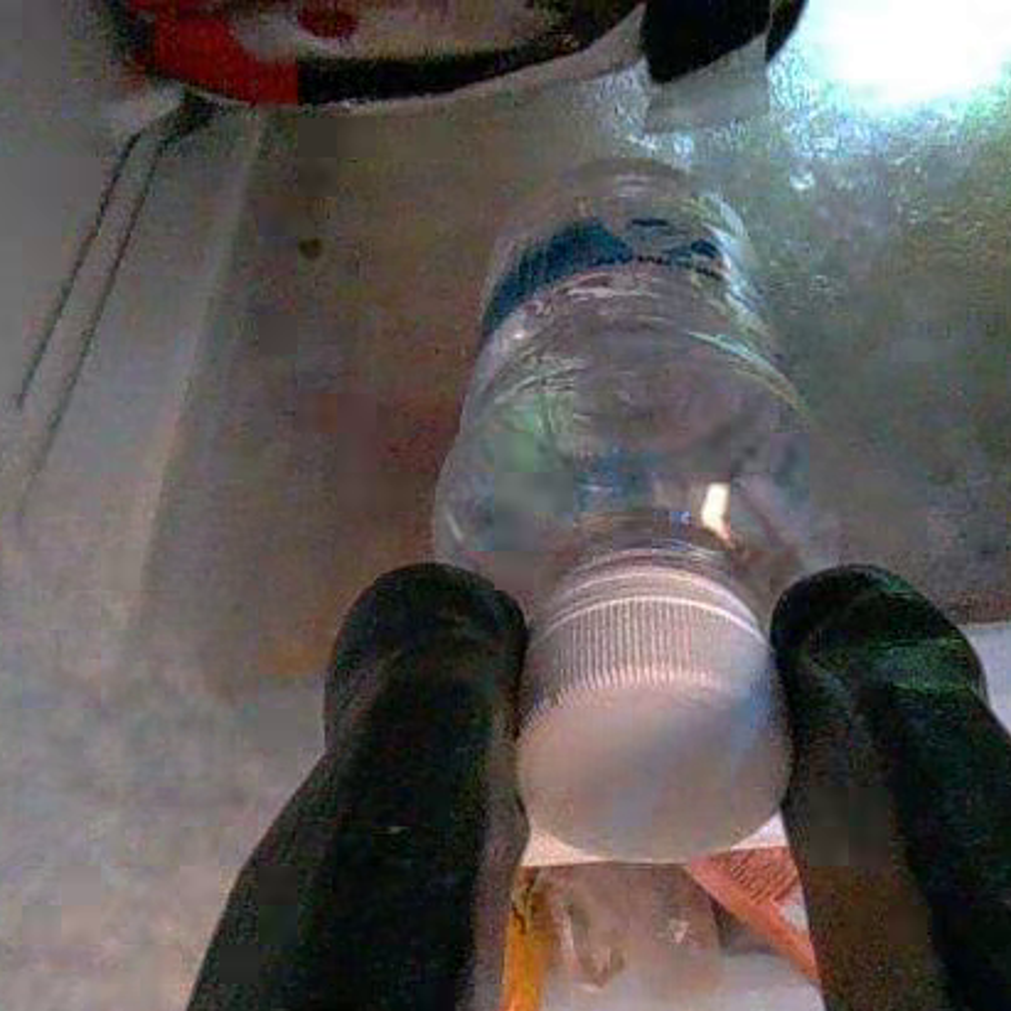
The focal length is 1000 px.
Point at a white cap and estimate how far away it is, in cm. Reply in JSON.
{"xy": [653, 739], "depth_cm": 9.0}
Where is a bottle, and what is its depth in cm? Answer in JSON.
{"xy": [626, 473], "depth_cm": 12.5}
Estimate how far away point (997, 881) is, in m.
0.061
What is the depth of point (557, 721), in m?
0.090
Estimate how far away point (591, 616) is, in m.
0.094
